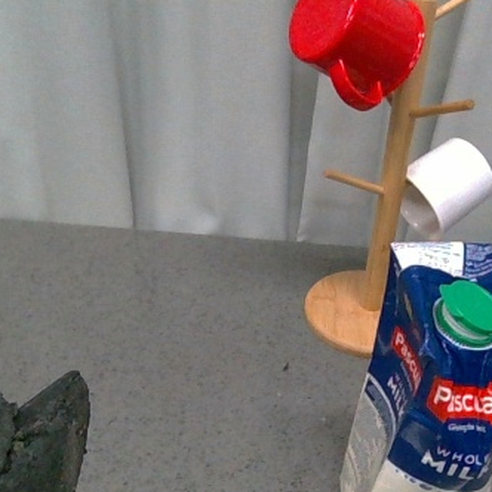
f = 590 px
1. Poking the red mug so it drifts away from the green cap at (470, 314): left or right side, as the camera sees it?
right
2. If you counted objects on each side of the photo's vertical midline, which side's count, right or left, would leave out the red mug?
left
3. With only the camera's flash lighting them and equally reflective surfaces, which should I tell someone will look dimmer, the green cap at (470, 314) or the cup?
the cup
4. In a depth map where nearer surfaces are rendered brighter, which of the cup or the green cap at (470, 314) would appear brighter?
the green cap
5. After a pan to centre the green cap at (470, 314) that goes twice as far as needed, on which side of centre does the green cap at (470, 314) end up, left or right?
left
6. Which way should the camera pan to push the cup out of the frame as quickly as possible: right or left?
left
